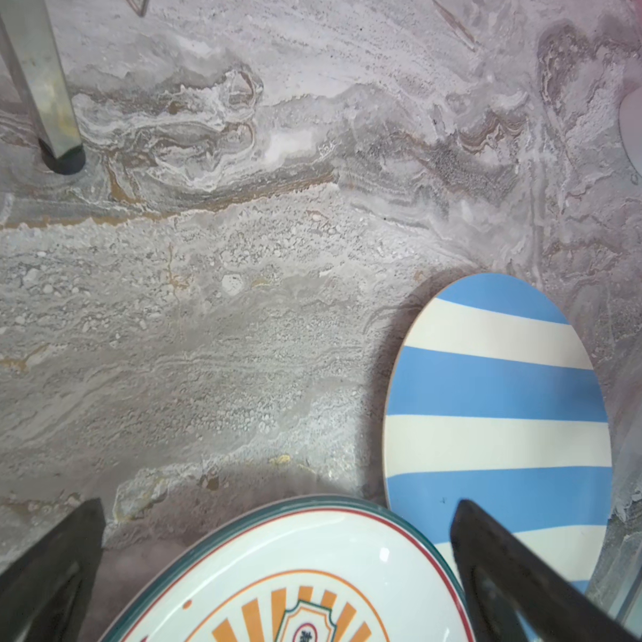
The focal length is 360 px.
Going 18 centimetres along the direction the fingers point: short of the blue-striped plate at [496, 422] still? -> Nope
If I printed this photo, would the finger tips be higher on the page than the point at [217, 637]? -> Yep
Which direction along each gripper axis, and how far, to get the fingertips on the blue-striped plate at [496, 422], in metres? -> 0.143 to the right, 0.073 down, 0.115 forward
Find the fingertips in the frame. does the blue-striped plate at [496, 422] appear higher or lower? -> Higher
